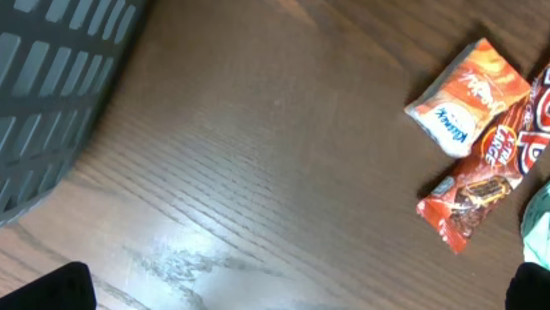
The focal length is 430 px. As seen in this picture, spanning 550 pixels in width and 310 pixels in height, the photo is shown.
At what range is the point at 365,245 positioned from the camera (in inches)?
13.31

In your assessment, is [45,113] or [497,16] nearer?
[45,113]

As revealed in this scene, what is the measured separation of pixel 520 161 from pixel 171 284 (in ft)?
0.908

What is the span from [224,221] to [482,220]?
0.661 feet

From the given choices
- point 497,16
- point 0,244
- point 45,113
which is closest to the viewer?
point 45,113

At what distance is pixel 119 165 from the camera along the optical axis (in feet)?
1.116

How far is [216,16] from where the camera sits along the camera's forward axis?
1.067 ft

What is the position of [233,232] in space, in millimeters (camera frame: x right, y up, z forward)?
(-32, -60, 341)

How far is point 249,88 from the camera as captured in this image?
33.0 centimetres

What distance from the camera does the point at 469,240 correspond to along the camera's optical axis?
0.334 metres

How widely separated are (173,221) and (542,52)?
0.313 m

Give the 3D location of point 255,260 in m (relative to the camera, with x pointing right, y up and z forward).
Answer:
(-0.015, -0.082, 0.343)

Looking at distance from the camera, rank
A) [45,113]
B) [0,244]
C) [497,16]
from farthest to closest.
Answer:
[0,244] > [497,16] > [45,113]

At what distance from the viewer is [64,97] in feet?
0.819

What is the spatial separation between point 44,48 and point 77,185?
0.168 meters

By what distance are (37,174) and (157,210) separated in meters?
0.096

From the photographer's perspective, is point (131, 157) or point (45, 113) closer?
point (45, 113)

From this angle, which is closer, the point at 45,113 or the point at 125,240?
the point at 45,113

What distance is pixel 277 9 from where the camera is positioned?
1.059 feet

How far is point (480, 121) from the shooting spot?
0.290m

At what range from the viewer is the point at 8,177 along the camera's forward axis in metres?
0.230

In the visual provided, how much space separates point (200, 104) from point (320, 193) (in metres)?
0.115

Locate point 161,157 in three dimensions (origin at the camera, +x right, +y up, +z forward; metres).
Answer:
(-0.087, -0.002, 0.338)
